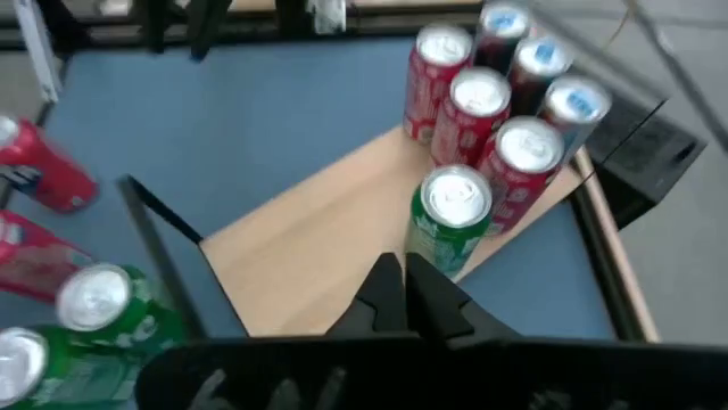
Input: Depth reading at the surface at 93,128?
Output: About 0.527 m.
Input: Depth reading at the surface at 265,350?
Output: About 0.036 m.
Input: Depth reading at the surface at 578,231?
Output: About 0.455 m.
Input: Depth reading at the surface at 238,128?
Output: About 0.528 m.
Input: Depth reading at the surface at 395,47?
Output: About 0.613 m.
